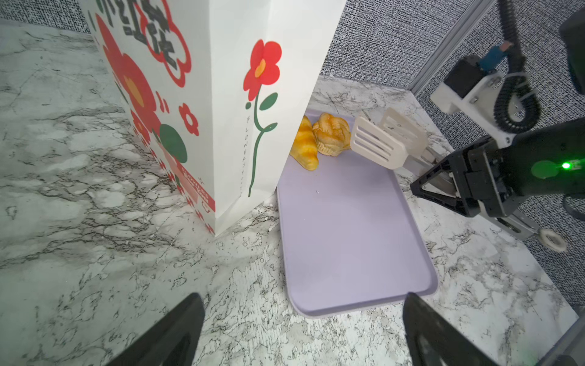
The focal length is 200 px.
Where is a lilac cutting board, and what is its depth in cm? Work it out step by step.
Location: (356, 254)
Endpoints: (337, 156), (366, 307)
Apparent size = √((366 − 337)² + (307 − 156)²) = 154 px
Physical size ≈ 25.9 cm
Distance = focal length × physical size ÷ apparent size = 200 × 25.9 ÷ 154 = 33.6 cm
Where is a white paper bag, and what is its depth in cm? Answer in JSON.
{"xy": [216, 66], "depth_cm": 10.3}
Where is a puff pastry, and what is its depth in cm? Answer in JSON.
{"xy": [332, 131], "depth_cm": 39.7}
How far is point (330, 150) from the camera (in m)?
0.406
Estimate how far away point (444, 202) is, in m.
0.245
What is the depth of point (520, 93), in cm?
18.8
